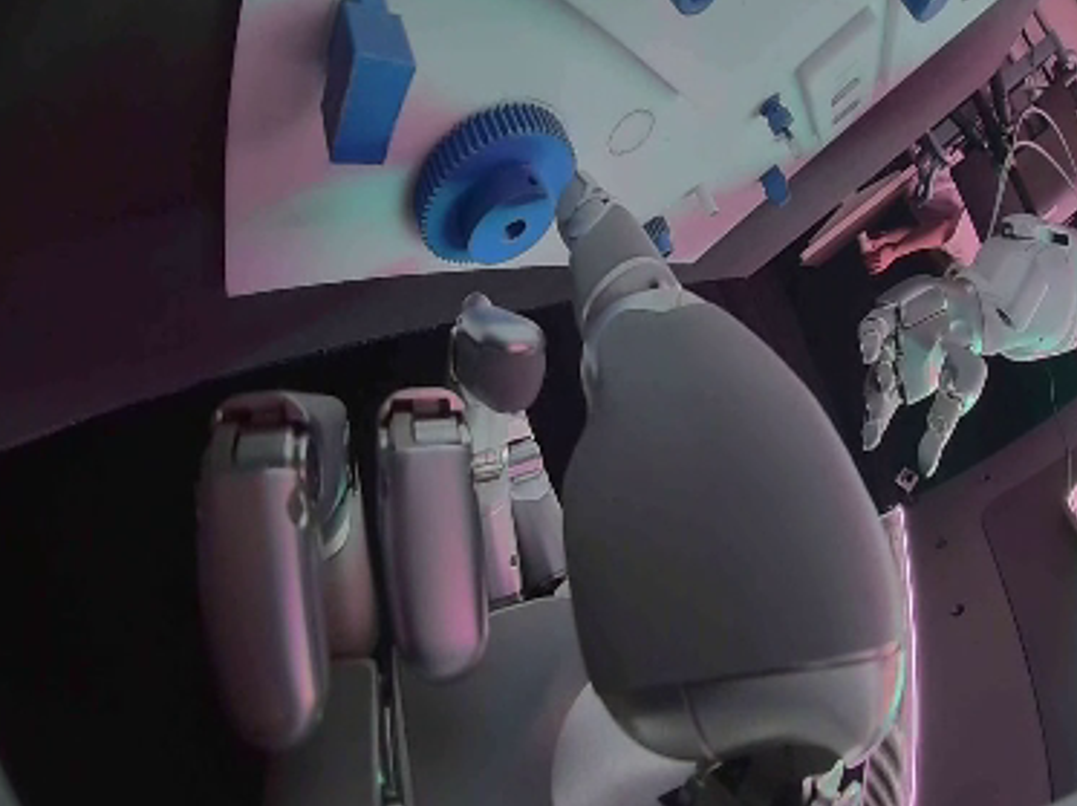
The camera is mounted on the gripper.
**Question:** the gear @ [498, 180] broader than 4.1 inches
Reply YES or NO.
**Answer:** NO

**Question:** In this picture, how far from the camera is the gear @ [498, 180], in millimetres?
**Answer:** About 114 millimetres from the camera.

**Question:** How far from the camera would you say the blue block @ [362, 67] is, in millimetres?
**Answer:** Roughly 52 millimetres from the viewpoint.

